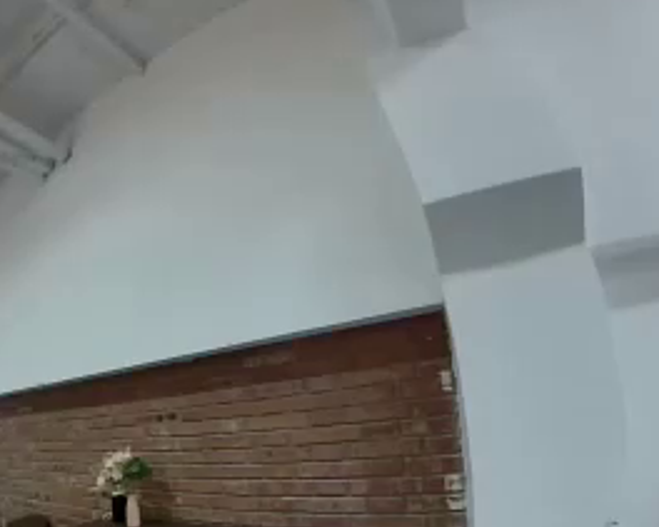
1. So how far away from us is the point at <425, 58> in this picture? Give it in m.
1.143 m
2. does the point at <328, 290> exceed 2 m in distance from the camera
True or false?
False
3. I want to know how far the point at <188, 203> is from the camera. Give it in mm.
1501 mm
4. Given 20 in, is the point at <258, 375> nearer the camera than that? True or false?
False
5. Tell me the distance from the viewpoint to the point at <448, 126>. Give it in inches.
41.6 in
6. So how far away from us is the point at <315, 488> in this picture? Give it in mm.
1150 mm
